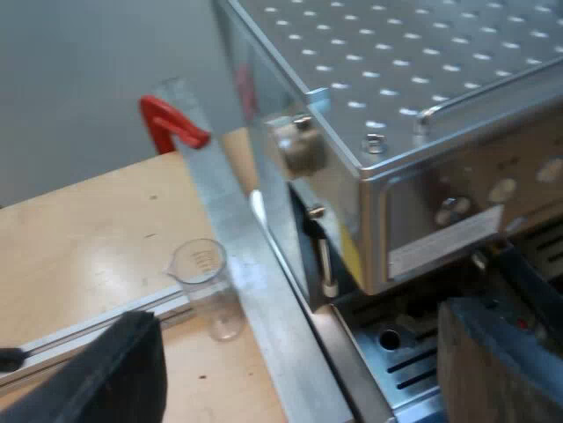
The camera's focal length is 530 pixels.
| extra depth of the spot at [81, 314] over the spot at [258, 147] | 149 mm |
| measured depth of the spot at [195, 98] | 743 mm |
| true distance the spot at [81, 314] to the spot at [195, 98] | 328 mm |
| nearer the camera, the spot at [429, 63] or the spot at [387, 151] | The spot at [387, 151] |
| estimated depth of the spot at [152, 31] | 1071 mm |
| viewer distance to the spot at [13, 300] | 618 mm |
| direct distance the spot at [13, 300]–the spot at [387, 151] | 538 mm |
